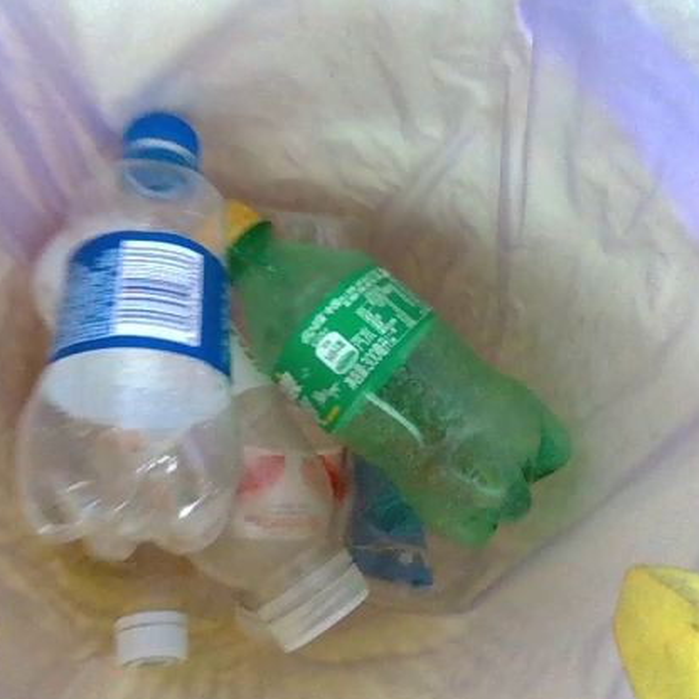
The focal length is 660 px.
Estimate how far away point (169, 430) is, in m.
0.178
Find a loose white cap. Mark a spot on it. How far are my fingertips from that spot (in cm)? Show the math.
Where the fingertips would meet: pixel (301, 605), depth ≈ 9.3 cm
Loose white cap: pixel (152, 637), depth ≈ 26.8 cm
Ahead = object depth - fingertip depth = 26.8 - 9.3 = 17.5 cm
Right of the fingertips ≈ -5.8 cm
Down from the fingertips ≈ 8.2 cm
Total distance = √(ahead² + right² + down²) = √(17.5² + (-5.8)² + 8.2²) = 20.2 cm
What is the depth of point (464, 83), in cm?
21.2
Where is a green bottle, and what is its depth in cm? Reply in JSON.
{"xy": [411, 389], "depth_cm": 23.1}
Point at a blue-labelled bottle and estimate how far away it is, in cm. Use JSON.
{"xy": [137, 389], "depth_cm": 18.0}
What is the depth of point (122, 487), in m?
0.176
